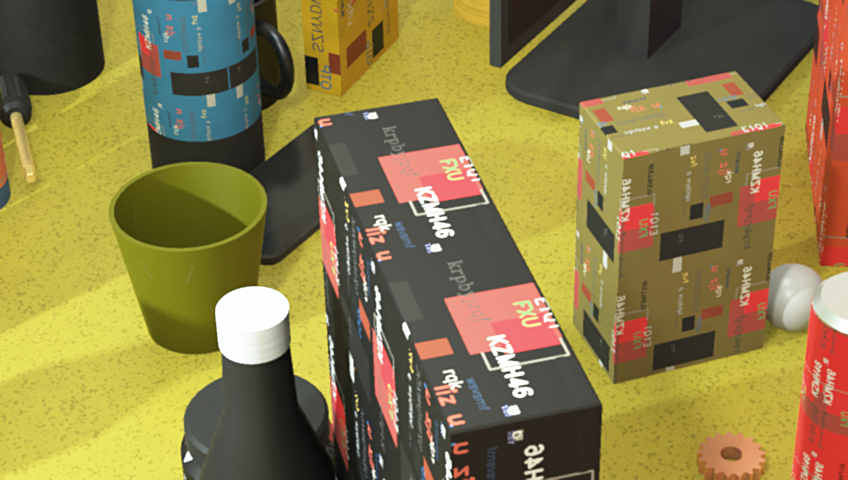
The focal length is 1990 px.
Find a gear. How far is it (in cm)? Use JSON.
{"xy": [732, 450], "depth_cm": 107.6}
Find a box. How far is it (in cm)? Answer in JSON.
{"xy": [675, 224], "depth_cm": 108.1}
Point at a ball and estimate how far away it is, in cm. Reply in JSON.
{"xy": [791, 296], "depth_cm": 114.5}
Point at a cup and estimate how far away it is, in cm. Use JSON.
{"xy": [189, 221], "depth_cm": 119.1}
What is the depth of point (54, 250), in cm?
125.2
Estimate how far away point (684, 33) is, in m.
1.439
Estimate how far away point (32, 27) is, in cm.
137.3
